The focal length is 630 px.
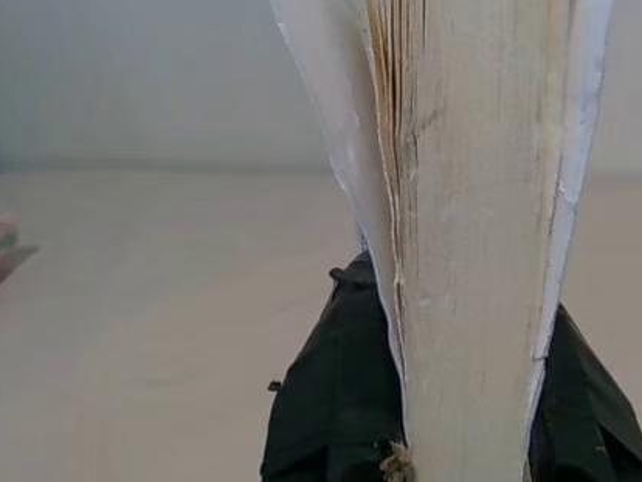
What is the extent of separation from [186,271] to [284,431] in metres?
0.764

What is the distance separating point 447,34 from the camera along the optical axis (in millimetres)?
72

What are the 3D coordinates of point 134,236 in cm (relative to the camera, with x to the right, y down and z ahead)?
(-26.0, -0.8, 90.8)

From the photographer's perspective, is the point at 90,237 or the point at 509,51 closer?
the point at 509,51

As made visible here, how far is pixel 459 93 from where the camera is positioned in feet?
0.234

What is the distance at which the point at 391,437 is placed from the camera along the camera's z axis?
6.6cm

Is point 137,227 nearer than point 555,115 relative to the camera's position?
No

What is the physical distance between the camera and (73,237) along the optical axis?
942 millimetres

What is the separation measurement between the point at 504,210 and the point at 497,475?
1.09 inches

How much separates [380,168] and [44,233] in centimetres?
98.8

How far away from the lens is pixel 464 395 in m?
0.067

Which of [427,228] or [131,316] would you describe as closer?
[427,228]

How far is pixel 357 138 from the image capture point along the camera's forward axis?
75 mm

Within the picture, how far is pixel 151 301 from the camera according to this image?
788 millimetres

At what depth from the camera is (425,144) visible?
0.071 metres

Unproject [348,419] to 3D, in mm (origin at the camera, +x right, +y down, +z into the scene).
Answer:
(3, 18, 67)
